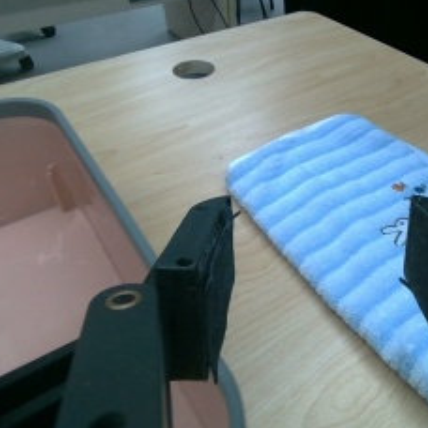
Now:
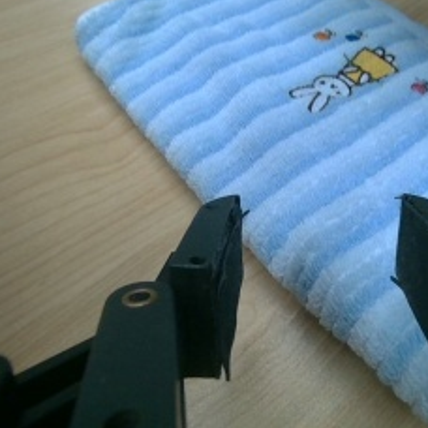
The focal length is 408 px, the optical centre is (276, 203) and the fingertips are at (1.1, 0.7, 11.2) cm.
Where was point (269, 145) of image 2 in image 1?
[373, 268]
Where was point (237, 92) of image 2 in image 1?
[345, 228]
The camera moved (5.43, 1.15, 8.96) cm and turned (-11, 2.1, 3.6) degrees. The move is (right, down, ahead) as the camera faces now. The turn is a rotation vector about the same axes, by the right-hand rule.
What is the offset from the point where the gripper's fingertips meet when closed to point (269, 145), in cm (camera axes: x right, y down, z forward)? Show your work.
Match in image 1: (373, 268)
Lens distortion: small
Corrected for the turn = (373, 268) rotated by (11, -2.1, -3.6) degrees = (358, 183)
Parallax in x = 358 - 269 = 89 px
Pixels from centre = 358 - 276 = 82 px
Depth = (focal length * move right - pixels from centre * move ahead) / parallax = (408 * 5.43 - 82 * 8.96) / 89 = (2215.44 - 734.72) / 89 = 1480.72 / 89 = 16.6 cm
Right of the camera = (x - centre x) * depth / focal length = (269 - 276) * 16.6 / 408 = -0.3 cm
Down from the camera = (y - centre y) * depth / focal length = (145 - 203) * 16.6 / 408 = -2.4 cm
From the fingertips = (right, down, depth) - fingertips = (-0.3, -2.4, 16.6) - (1.1, 0.7, 11.2) = (-1.4, -3.1, 5.4) cm
Would closing now pinch that exact spot? no
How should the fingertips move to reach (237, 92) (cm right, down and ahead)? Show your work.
Match in image 1: (345, 228)
Lens distortion: small
Corrected for the turn = (345, 228) rotated by (11, -2.1, -3.6) degrees = (329, 146)
Parallax in x = 329 - 237 = 92 px
Pixels from centre = 329 - 276 = 53 px
Depth = (focal length * move right - pixels from centre * move ahead) / parallax = (408 * 5.43 - 53 * 8.96) / 92 = (2215.44 - 474.88) / 92 = 1740.56 / 92 = 18.9 cm
Right of the camera = (x - centre x) * depth / focal length = (237 - 276) * 18.9 / 408 = -1.8 cm
Down from the camera = (y - centre y) * depth / focal length = (92 - 203) * 18.9 / 408 = -5.1 cm
From the fingertips = (right, down, depth) - fingertips = (-1.8, -5.1, 18.9) - (1.1, 0.7, 11.2) = (-2.9, -5.8, 7.7) cm
Would closing now pinch that exact spot? no
